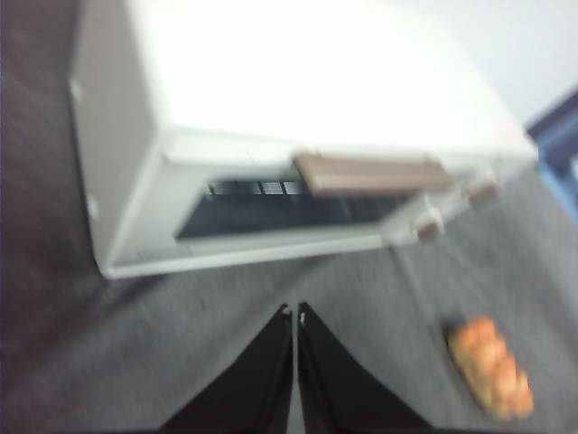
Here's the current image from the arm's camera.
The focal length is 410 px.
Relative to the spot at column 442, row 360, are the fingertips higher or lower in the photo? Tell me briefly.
The fingertips are higher in the photo.
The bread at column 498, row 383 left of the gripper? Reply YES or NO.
NO
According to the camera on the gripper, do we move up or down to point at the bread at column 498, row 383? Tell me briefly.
Down.
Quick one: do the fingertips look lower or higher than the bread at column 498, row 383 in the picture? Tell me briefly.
In the picture, the fingertips appear higher than the bread at column 498, row 383.
